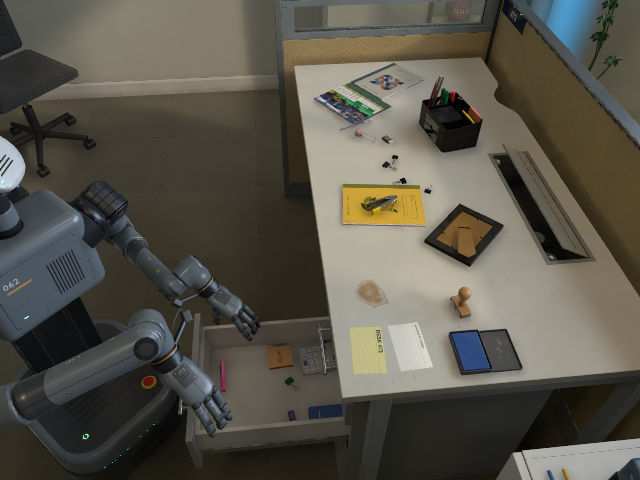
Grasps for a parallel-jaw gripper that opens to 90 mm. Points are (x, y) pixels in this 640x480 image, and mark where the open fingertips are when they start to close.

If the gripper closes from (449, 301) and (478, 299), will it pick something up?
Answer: Yes

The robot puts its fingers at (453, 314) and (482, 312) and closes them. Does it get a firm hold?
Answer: No

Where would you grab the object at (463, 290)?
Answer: [[453, 293], [472, 302]]

